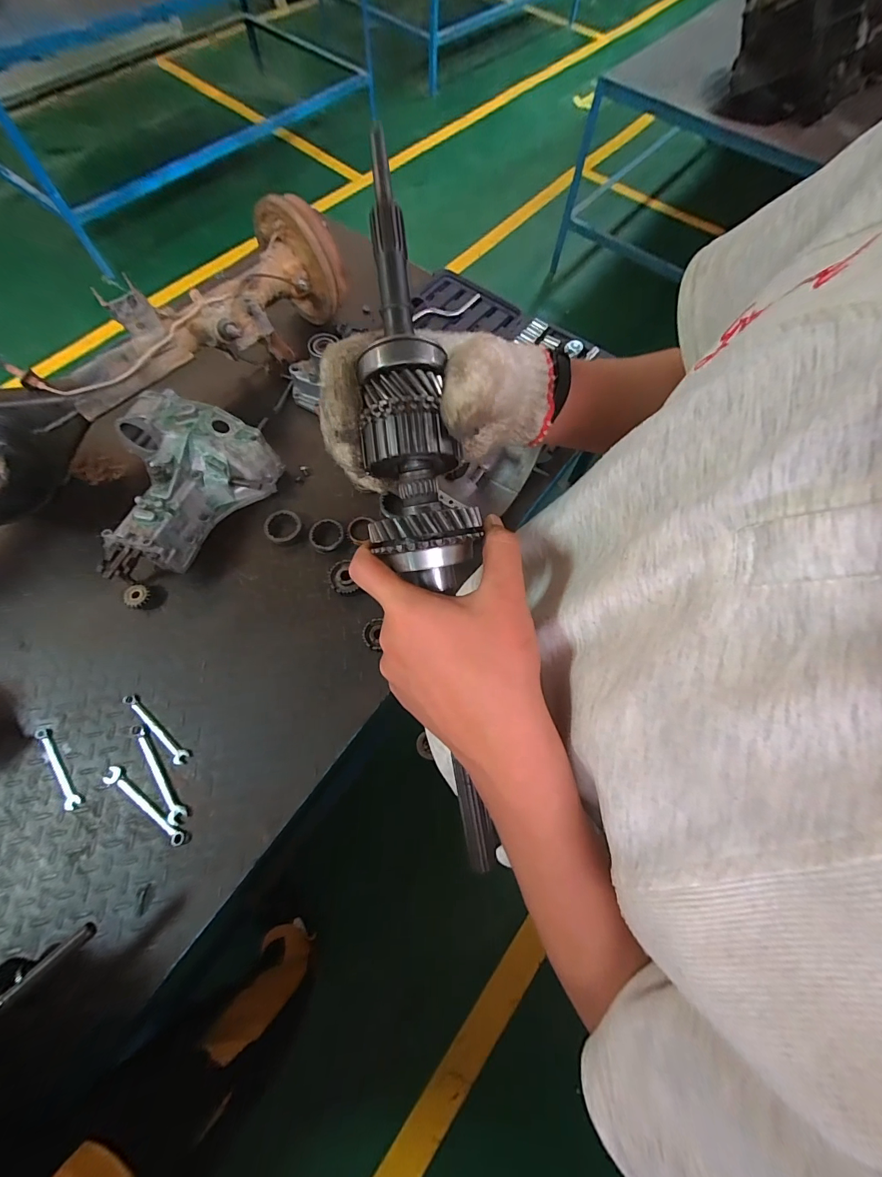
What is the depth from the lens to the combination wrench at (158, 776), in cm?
64.7
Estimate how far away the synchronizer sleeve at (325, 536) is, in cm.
80.3
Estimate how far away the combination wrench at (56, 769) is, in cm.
65.1
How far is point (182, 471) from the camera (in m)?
0.690
